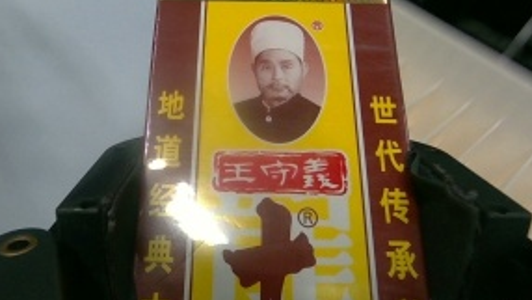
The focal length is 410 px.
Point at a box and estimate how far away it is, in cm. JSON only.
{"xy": [281, 267], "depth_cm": 6.9}
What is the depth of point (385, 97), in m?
0.081
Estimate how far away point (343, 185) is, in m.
0.074
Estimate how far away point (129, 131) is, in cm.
28.9
